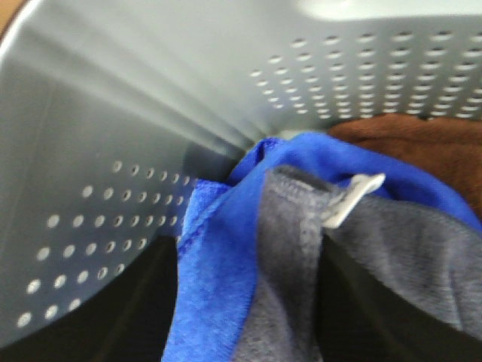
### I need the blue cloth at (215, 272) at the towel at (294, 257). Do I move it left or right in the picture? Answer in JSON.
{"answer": "right"}

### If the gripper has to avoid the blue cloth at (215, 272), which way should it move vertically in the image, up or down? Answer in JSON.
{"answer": "up"}

